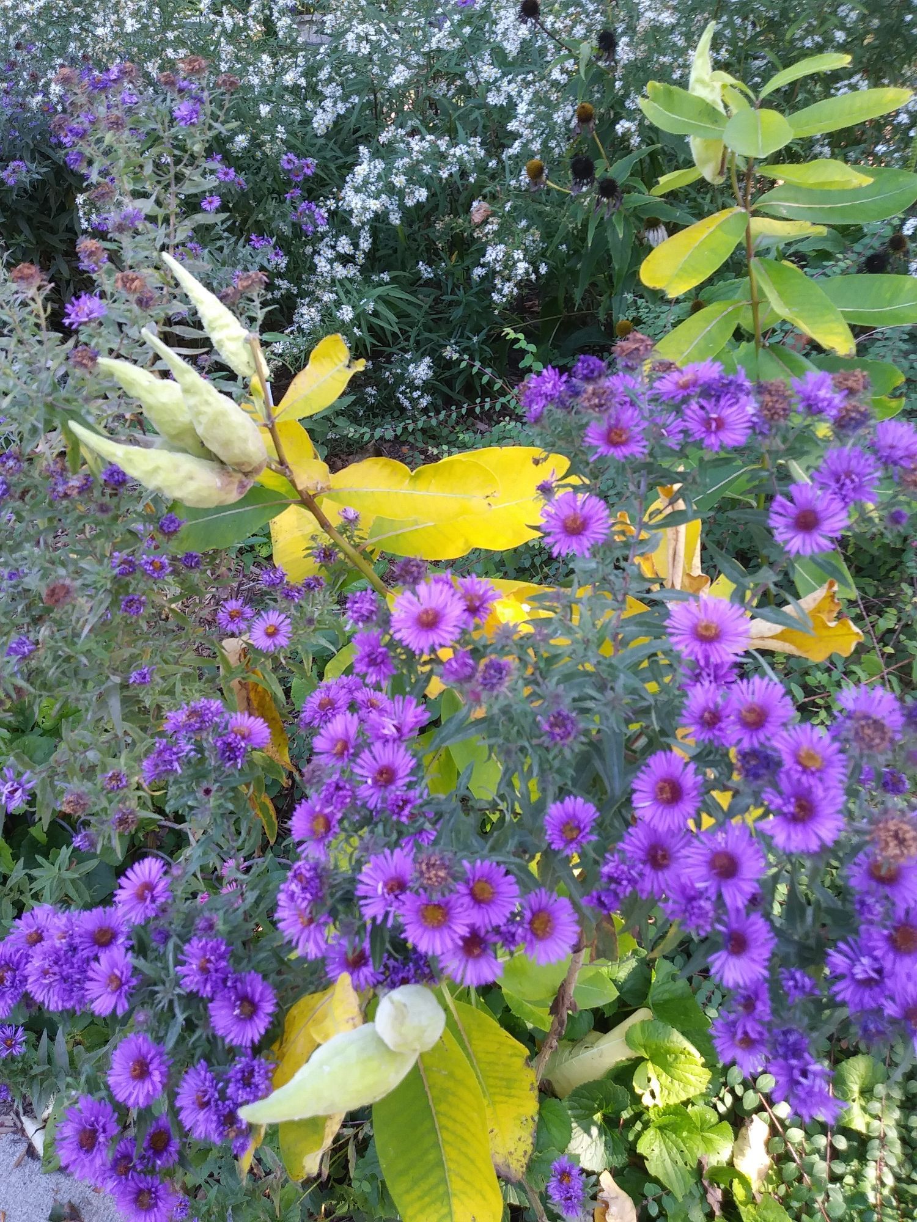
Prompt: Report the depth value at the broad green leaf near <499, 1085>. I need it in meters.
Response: roughly 0.633 meters

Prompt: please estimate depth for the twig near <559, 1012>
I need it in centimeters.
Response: roughly 68.8 centimeters

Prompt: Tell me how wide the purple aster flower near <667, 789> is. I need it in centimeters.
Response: roughly 3.2 centimeters

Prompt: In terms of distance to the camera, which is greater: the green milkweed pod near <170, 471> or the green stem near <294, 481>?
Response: the green stem

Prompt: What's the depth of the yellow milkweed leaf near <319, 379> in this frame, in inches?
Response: roughly 26.2 inches

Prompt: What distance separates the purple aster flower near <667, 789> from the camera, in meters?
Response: roughly 0.465 meters

